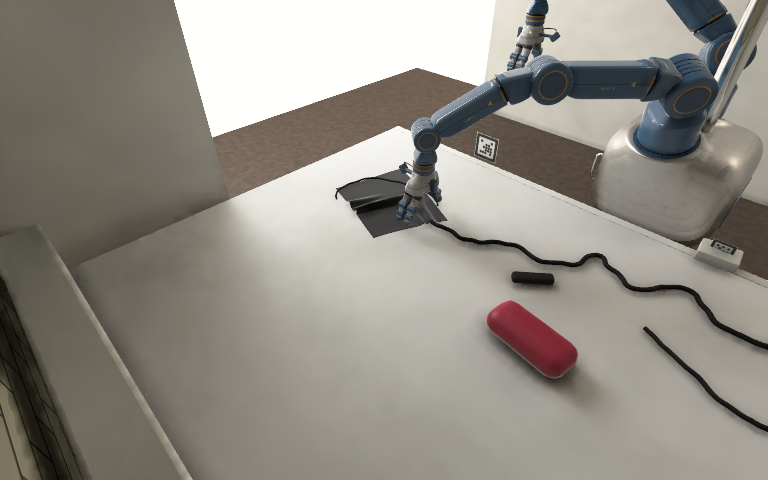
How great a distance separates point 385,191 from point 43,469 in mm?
1018

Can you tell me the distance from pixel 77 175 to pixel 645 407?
1.366 metres

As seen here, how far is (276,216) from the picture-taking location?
1271mm

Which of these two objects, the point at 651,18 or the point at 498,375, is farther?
the point at 651,18

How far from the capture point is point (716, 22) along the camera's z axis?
1.177 m

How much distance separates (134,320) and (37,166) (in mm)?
439

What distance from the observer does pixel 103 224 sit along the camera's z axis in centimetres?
118.0

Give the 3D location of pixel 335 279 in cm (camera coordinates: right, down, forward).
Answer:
(-12.0, 9.7, 106.4)

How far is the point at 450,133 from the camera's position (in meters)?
1.062

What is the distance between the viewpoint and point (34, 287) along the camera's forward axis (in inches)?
33.60

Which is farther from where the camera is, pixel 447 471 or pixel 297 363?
pixel 297 363

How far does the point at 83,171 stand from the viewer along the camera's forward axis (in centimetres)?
108.8

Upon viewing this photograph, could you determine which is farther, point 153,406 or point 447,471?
point 153,406

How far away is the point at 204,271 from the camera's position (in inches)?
42.92

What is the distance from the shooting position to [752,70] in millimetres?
2351

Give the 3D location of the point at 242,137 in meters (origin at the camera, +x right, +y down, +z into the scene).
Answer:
(-1.097, -0.794, 3.347)

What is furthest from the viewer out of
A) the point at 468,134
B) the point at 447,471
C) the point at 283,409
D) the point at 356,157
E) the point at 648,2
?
the point at 468,134

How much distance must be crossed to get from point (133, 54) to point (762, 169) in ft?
10.399

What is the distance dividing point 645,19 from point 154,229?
2912 millimetres

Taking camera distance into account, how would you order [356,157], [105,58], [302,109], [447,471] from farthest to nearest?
[302,109], [356,157], [105,58], [447,471]

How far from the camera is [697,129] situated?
1066mm

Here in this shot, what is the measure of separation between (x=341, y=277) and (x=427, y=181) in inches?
13.39

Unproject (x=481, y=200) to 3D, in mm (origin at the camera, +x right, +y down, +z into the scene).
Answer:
(300, -121, 1328)
